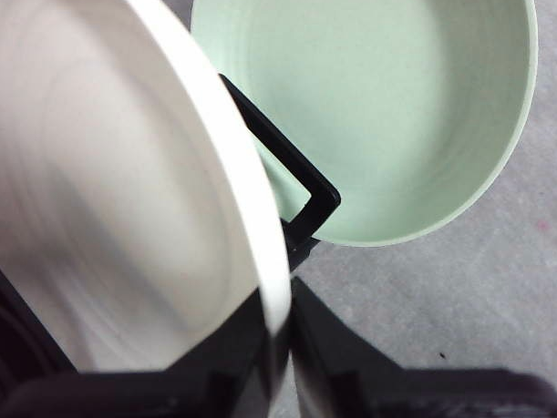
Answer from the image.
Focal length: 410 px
What's the additional depth of the spot at pixel column 342, row 61 compared with the spot at pixel column 98, row 99? Answer: about 85 mm
Judging from the image, how far is the spot at pixel column 342, row 61 from the spot at pixel column 47, row 64? Answer: about 145 mm
What distance separates the spot at pixel column 245, row 45 from the camera? Answer: about 256 mm
For my depth test, please say which of the spot at pixel column 365, row 25 and the spot at pixel column 98, row 124 is the farther object. Answer: the spot at pixel column 365, row 25
If I'm looking through this camera, how far away is the spot at pixel column 47, row 64? Answer: about 148 mm
For this image, determine the depth of the spot at pixel column 59, row 165. Answer: about 170 mm
